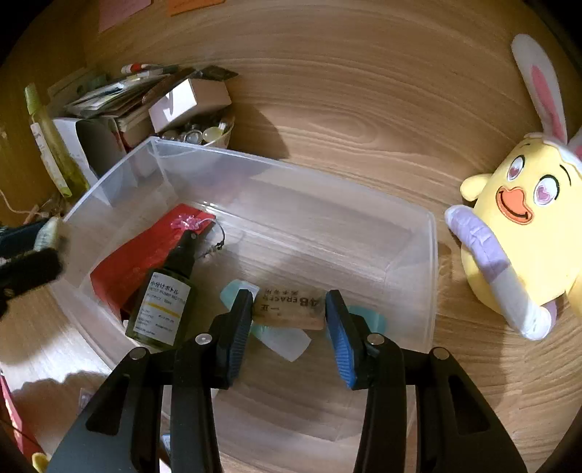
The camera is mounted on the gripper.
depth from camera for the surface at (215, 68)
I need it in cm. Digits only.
18.3

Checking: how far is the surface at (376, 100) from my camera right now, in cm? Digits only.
18.4

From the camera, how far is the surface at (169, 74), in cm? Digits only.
20.3

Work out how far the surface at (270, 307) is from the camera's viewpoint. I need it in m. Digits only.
0.116

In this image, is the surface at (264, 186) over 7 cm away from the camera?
Yes

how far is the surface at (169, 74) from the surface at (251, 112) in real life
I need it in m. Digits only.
0.133

